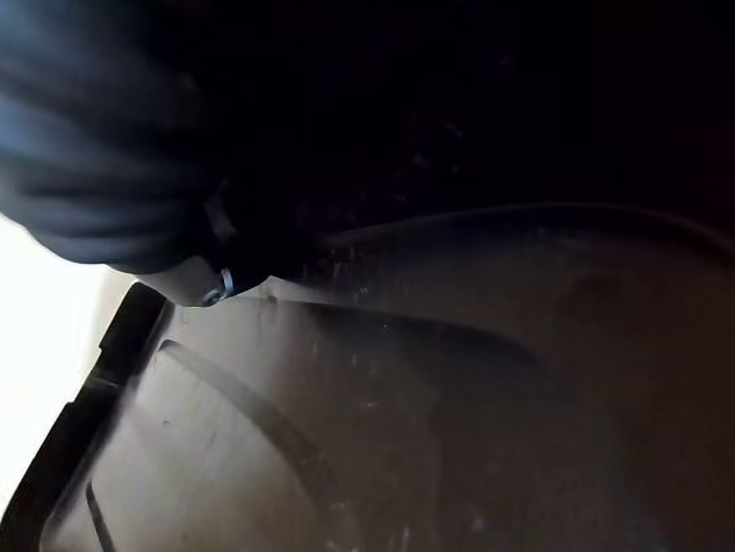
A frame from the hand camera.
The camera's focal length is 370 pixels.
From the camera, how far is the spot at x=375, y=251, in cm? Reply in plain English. In this image, the depth of the spot at x=375, y=251 is roughly 9.6 cm.
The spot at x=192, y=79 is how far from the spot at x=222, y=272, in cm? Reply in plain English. Taking depth into account, the spot at x=222, y=272 and the spot at x=192, y=79 are 4.7 cm apart.
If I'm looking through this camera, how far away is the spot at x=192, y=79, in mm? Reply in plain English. Relative to the camera, the spot at x=192, y=79 sits at a depth of 58 mm.
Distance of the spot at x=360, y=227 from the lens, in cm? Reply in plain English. In this image, the depth of the spot at x=360, y=227 is roughly 9.8 cm.
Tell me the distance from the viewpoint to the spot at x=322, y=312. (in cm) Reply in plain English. The range from the camera to the spot at x=322, y=312 is 10.3 cm.
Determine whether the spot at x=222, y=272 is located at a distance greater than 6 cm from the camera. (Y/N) Y
